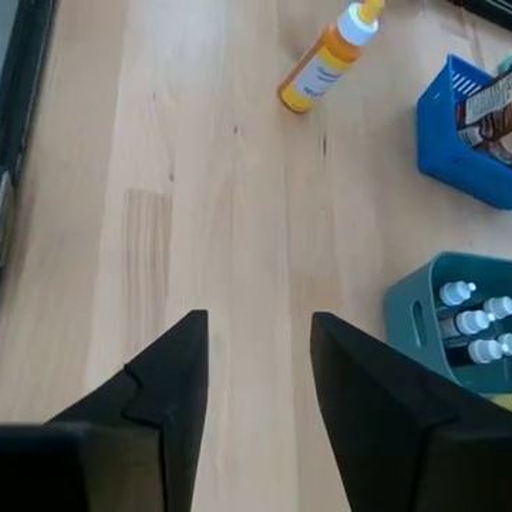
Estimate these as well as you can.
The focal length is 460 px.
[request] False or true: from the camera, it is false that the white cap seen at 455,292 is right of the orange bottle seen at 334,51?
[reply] false
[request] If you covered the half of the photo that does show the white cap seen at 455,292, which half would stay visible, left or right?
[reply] left
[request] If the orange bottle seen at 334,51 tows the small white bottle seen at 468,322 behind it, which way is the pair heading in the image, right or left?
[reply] left
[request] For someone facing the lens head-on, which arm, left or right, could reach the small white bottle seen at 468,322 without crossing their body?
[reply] left
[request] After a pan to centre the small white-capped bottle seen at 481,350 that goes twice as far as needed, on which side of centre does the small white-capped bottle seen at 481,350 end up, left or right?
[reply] left
